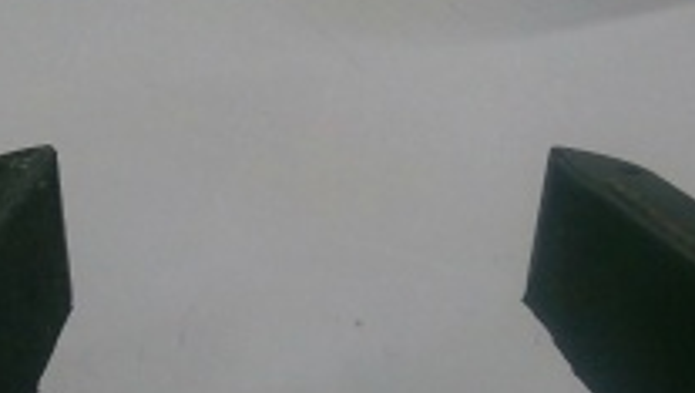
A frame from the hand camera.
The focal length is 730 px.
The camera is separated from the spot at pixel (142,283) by 174 mm.
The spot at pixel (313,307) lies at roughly 177 mm from the camera.
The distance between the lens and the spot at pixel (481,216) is 211 mm.
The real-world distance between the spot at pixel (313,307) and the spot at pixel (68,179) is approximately 80 mm.
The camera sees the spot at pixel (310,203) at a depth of 205 mm.
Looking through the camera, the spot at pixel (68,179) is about 199 mm away.
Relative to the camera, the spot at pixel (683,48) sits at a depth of 303 mm.
